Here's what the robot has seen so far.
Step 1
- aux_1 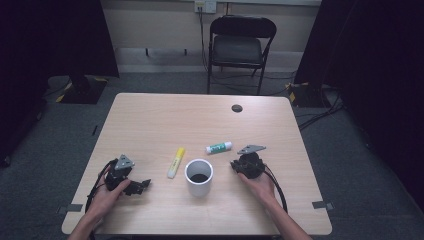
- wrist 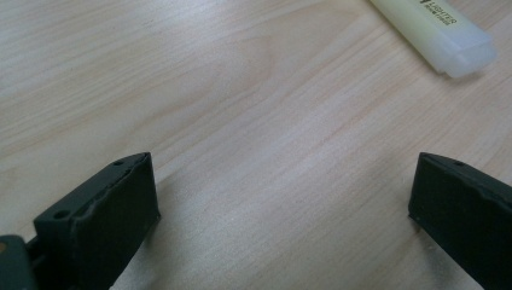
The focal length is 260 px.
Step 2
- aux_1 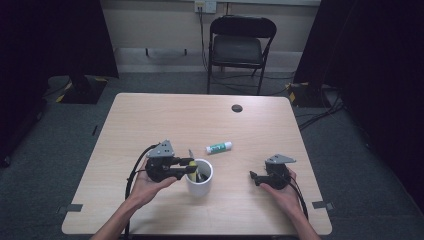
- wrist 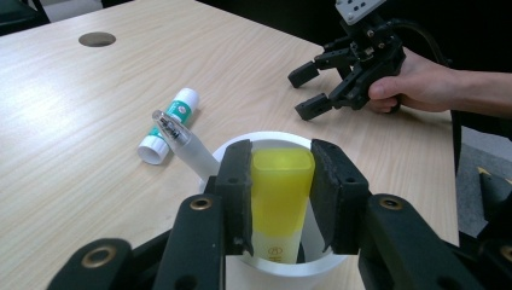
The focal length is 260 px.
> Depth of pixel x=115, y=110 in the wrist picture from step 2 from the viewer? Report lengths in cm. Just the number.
29
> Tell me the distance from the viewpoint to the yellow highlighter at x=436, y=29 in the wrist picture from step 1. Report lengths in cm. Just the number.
12
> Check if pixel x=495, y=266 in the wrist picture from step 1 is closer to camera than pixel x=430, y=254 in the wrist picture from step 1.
Yes
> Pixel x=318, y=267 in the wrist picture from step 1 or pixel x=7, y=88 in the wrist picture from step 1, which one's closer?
pixel x=318, y=267 in the wrist picture from step 1
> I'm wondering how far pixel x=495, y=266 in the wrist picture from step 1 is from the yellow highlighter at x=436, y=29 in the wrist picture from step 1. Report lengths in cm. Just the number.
11
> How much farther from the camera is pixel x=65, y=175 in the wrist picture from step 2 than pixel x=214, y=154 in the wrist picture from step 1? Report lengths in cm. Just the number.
12
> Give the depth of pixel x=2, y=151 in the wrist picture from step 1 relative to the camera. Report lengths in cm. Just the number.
11
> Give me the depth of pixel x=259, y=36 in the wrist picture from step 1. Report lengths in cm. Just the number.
14
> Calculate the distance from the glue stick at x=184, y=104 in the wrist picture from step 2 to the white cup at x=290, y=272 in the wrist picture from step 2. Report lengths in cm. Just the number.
23
